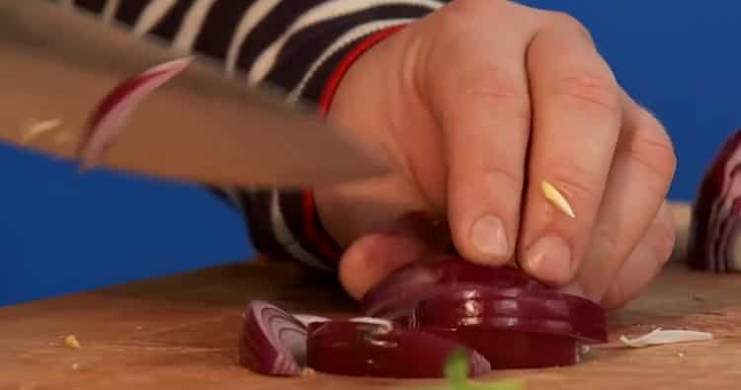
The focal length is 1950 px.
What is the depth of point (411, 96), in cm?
58.0
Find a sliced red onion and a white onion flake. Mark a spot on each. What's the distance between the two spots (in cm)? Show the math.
Sliced red onion: at (513, 312), depth: about 47.5 cm
White onion flake: at (665, 338), depth: about 50.2 cm
Offset in the image plane: about 4.2 cm
Depth offset = 50.2 - 47.5 = 2.7 cm
Distance = sqrt(offset in the image plane^2 + depth offset^2) = sqrt(4.2^2 + 2.7^2) = 5.0 cm
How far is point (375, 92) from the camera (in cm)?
59.4
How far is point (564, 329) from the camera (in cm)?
47.4
